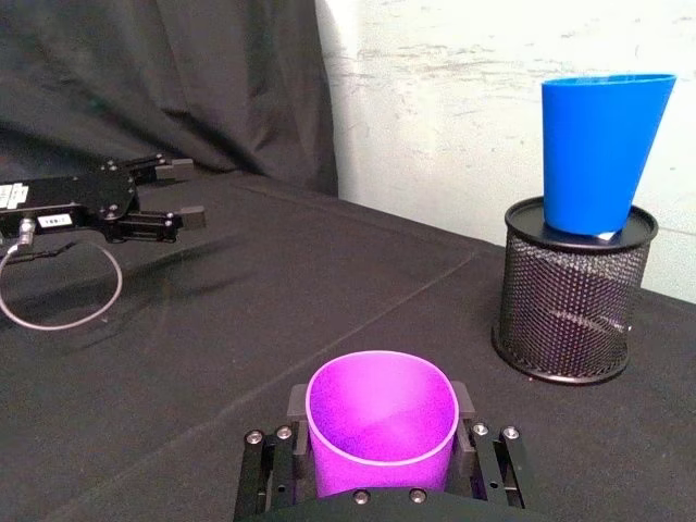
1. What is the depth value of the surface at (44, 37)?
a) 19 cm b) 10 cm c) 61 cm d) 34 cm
c) 61 cm
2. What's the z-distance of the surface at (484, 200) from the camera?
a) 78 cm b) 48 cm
a) 78 cm
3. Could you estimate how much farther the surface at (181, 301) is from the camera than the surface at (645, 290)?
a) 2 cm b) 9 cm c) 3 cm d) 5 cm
d) 5 cm
